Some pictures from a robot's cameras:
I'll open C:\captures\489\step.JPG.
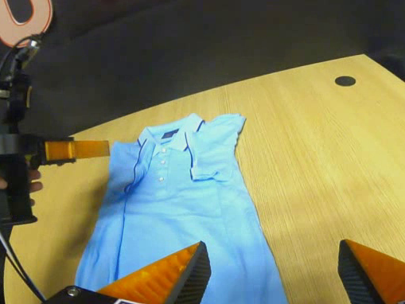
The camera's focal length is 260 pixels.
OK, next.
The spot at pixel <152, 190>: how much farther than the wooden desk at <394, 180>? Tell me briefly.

My estimate is 0.175 meters.

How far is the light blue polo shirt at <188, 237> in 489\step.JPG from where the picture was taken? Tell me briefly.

It's about 0.361 meters away.

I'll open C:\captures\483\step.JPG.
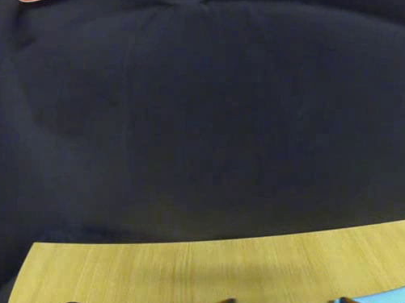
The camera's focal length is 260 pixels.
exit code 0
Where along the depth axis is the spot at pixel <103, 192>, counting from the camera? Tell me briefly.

I'd say 0.304 meters.

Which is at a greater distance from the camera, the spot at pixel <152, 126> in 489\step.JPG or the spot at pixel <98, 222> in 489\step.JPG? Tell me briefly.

The spot at pixel <152, 126> in 489\step.JPG is further.

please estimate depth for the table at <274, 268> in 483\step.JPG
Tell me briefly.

Approximately 0.278 meters.

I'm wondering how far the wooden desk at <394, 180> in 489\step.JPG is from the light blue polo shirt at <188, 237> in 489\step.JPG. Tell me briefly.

Approximately 0.321 meters.

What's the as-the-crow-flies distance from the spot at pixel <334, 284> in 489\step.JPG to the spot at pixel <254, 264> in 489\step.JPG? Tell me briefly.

Around 0.105 meters.

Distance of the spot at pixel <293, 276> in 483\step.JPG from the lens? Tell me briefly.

Looks like 0.260 meters.

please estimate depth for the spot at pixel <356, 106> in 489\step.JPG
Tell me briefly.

I'd say 0.440 meters.

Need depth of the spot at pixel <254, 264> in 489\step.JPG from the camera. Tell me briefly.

0.293 meters, roughly.

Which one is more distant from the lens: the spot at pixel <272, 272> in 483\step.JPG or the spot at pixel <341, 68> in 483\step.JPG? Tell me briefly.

I think the spot at pixel <272, 272> in 483\step.JPG.

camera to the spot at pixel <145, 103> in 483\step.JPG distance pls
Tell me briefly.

About 0.234 meters.

